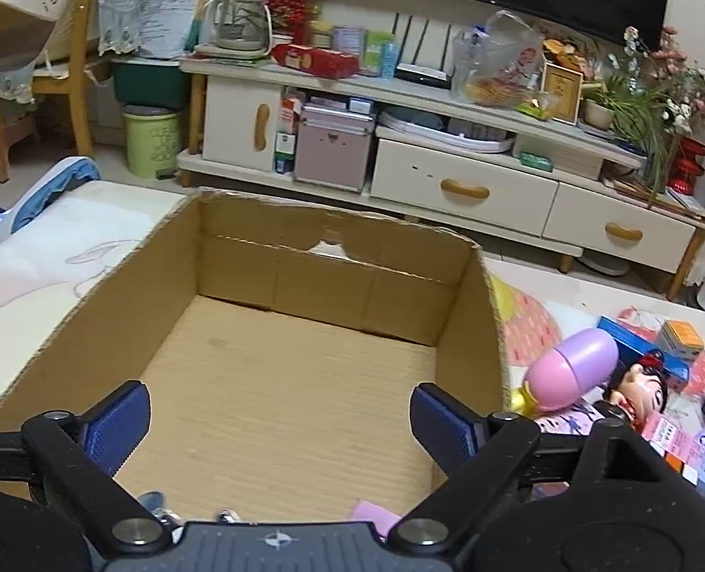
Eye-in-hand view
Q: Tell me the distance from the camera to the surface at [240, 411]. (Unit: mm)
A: 288mm.
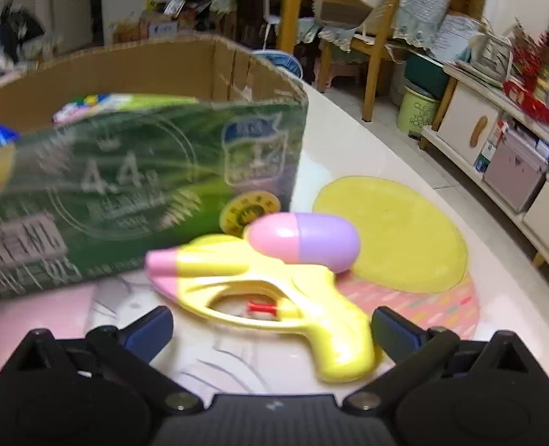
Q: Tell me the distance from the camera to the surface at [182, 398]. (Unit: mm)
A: 56mm.
